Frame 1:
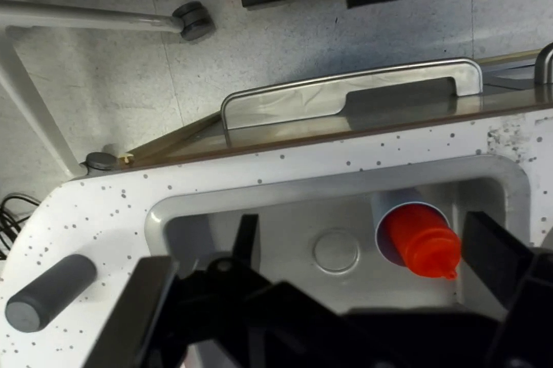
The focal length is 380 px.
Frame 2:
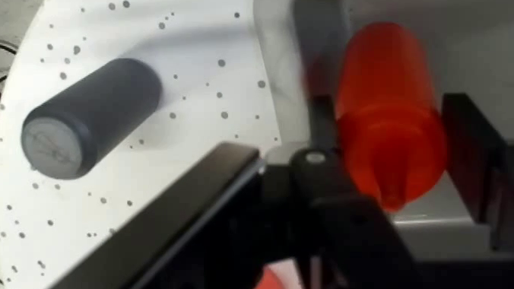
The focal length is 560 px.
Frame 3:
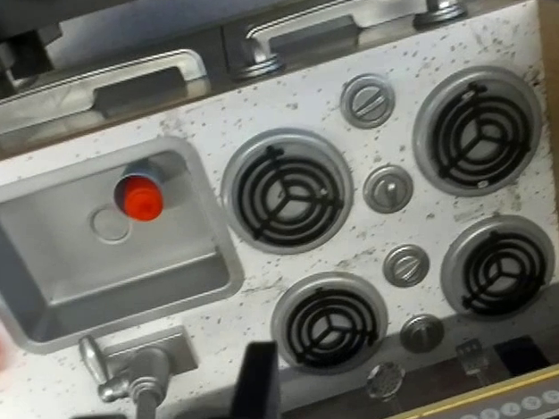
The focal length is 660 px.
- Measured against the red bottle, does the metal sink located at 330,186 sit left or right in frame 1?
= left
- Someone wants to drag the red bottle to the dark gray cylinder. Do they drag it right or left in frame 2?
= left
